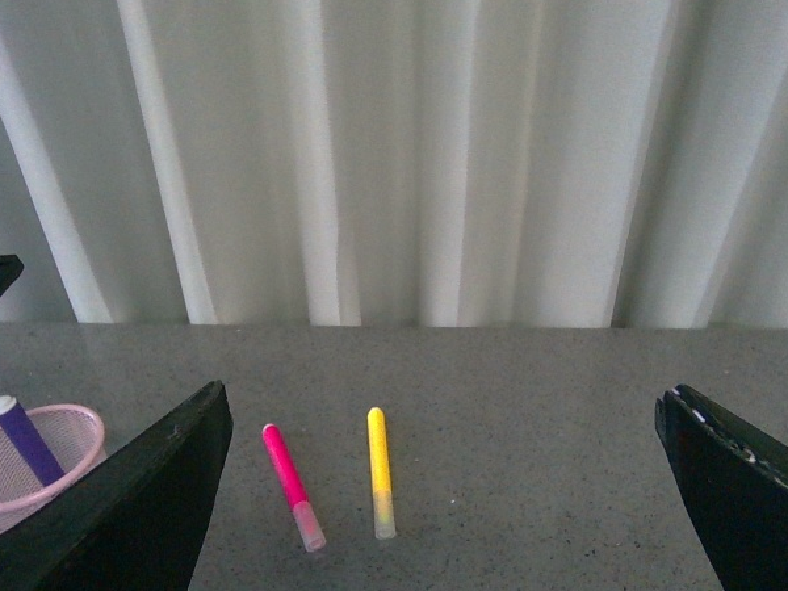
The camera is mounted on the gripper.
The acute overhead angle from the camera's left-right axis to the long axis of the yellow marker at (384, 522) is 85°.
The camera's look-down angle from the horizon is 31°.
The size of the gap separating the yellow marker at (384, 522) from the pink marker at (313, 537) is 3.8 cm.
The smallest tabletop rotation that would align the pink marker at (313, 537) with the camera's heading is 27°.
